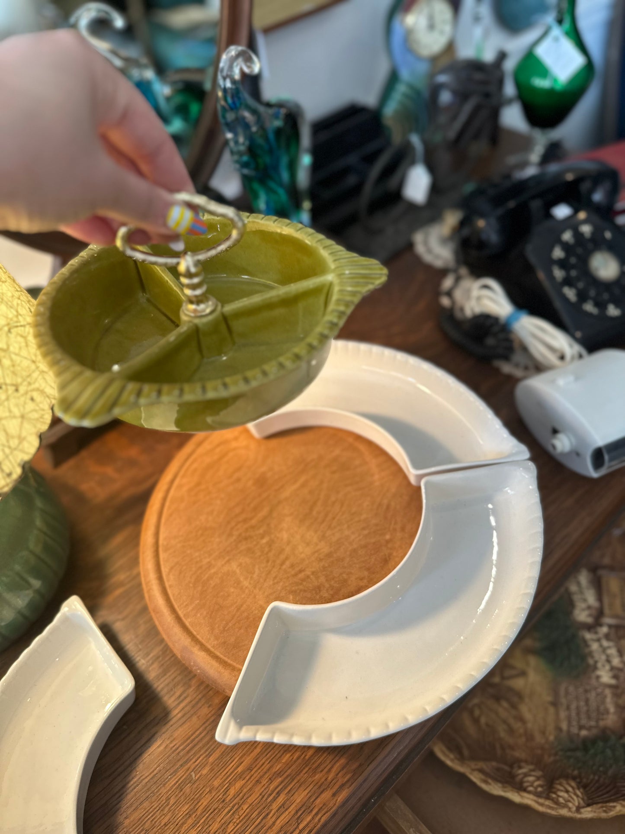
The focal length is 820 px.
Next, the distance between the blue-green art glass sculpture at <265, 141> and the green ceramic divided dish at <209, 352>. Measure in cm. A rough figure will do. Reply in plain English.
Roughly 34 centimeters in a straight line.
Next, the distance between the spot at pixel <130, 43> and the white price tag at <560, 54>. Measure in cm. A rough figure will do. Reply in plain English.
Roughly 48 centimeters in a straight line.
Next, the distance between the white coiled cord at <515, 321> and the round wooden lazy susan at <268, 536>. Measure in cm. A rough figure will do. Reply in plain English.
Roughly 35 centimeters in a straight line.
Next, the distance between the spot at pixel <152, 2> and the spot at pixel <221, 347>. Measure in cm. A rough figure will do. Reply in plain English.
Roughly 47 centimeters in a straight line.
